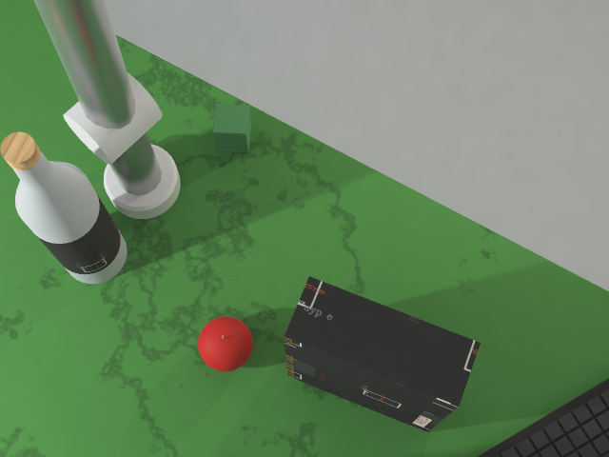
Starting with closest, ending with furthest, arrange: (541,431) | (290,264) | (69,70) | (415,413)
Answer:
1. (69,70)
2. (415,413)
3. (541,431)
4. (290,264)

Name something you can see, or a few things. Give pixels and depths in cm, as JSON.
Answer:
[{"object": "block", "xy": [232, 128], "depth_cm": 103.4}, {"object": "box", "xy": [377, 355], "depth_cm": 78.7}]

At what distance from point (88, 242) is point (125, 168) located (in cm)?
9.6

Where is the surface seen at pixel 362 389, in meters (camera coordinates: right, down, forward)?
(0.059, 0.165, 0.886)

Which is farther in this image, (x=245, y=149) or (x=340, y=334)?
(x=245, y=149)

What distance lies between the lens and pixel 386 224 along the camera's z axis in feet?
3.450

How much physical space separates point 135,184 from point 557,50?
5.015ft

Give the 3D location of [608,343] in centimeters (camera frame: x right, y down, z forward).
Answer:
(35.3, 13.3, 100.3)

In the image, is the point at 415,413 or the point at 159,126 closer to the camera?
the point at 415,413

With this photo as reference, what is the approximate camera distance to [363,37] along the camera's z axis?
87.33 inches

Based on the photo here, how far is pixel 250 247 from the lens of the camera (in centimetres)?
104.1

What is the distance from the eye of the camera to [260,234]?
104.7 centimetres

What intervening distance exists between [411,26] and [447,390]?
160.6cm

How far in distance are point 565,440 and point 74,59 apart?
0.649m

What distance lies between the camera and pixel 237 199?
3.484 feet

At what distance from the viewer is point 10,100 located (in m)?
1.107

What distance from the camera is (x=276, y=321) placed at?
3.317 feet

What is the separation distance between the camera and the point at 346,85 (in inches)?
85.51
